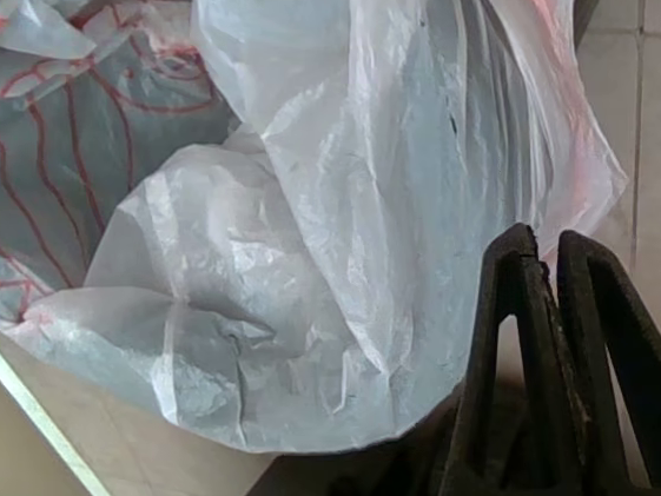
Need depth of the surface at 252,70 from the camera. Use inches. 7.9 in.
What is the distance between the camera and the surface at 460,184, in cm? 20.1 cm, roughly.
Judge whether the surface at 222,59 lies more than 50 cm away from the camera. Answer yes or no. no
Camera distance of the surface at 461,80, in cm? Around 18.6 cm.
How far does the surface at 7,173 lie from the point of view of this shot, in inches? Roughly 13.2 in.
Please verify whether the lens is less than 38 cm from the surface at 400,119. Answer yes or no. yes
